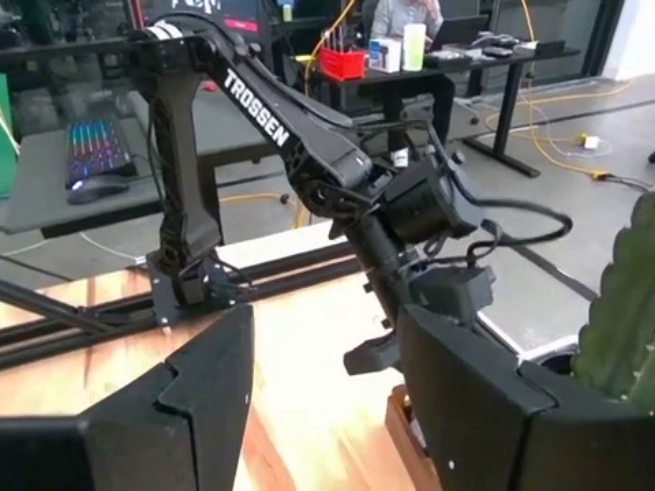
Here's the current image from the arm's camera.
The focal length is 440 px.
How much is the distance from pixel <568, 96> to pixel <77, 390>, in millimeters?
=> Best guess: 4340mm.
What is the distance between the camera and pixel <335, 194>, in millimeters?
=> The camera is 415mm from pixel <335, 194>.
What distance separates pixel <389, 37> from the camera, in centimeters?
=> About 241.6cm.
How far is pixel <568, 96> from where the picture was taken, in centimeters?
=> Roughly 390.1cm.
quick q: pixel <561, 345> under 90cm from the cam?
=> Yes.
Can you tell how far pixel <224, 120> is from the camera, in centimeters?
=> Approximately 98.5cm.
